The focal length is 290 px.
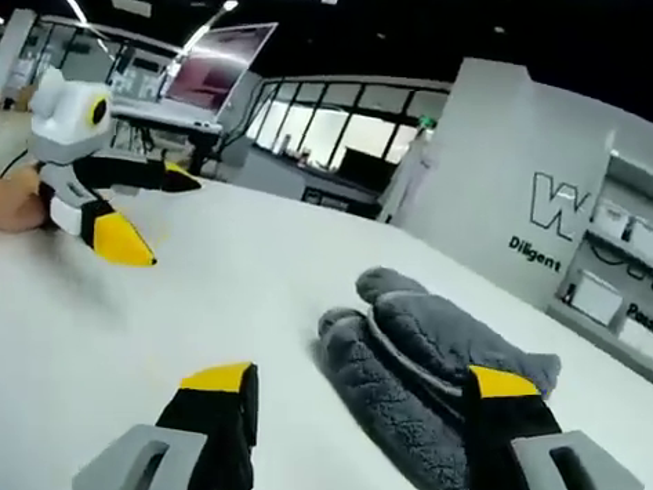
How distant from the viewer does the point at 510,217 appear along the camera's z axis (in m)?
2.223

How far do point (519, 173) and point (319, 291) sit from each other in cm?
261.1

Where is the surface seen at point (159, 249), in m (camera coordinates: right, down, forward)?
(-0.180, 0.005, 0.278)

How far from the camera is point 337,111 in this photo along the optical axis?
4818 millimetres

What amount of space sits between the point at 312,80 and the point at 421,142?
391.2 cm

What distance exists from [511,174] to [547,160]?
1.261 feet

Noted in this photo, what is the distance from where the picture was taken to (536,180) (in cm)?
205.6

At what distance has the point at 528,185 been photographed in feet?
6.927

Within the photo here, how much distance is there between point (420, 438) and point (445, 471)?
0.027 meters

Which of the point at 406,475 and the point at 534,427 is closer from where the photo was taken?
the point at 534,427

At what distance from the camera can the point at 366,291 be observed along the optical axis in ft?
0.791

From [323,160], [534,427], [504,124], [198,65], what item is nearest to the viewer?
[534,427]

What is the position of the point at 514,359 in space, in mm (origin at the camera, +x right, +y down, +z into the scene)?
(118, 75, 149)

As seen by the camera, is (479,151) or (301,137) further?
(301,137)

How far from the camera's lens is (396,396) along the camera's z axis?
16.0 centimetres

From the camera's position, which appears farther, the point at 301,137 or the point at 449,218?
the point at 301,137

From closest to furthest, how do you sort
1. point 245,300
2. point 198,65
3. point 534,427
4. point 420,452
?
point 534,427
point 420,452
point 245,300
point 198,65

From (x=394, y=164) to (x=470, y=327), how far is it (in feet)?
12.589

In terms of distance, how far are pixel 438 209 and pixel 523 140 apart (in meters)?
1.100

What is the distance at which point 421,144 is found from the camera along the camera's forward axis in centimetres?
253.7

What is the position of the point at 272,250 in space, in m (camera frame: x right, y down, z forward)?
(-0.076, 0.008, 0.408)

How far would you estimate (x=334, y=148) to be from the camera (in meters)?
4.763

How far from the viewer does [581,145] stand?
5.671 ft
